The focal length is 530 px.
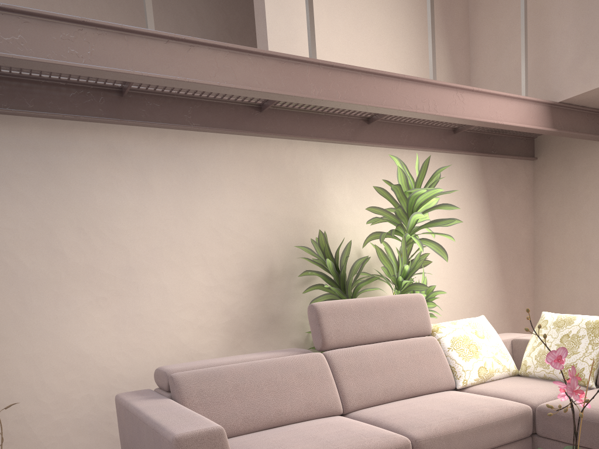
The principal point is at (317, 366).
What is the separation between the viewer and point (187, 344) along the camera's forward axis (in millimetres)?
3374

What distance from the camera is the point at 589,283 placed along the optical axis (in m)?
4.58

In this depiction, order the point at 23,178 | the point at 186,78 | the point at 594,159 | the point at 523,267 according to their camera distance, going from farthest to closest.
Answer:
the point at 523,267 > the point at 594,159 > the point at 23,178 > the point at 186,78

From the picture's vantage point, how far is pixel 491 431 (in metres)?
2.47

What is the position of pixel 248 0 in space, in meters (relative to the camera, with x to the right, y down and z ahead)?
(-0.68, -3.60, 5.22)

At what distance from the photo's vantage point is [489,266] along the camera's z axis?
4.71 metres

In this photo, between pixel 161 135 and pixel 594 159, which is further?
pixel 594 159

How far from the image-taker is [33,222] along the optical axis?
287cm

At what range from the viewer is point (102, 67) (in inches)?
91.1

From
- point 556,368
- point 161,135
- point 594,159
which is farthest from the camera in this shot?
point 594,159

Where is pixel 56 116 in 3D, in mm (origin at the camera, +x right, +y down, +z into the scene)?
(-1400, -1341, 2843)

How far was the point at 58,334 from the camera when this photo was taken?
2.99m

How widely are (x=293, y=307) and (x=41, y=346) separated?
161 centimetres

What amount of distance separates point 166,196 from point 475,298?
2749 millimetres

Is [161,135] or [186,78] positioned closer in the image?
[186,78]

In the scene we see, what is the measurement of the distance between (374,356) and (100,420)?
1.66 metres

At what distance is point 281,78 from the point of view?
109 inches

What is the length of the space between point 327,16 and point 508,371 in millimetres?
2800

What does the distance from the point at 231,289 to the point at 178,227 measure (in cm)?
51

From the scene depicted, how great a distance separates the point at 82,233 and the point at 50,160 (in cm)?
41

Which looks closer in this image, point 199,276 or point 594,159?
point 199,276

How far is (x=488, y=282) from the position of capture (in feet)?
15.5

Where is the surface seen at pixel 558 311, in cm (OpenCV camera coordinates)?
(221, -50, 487)
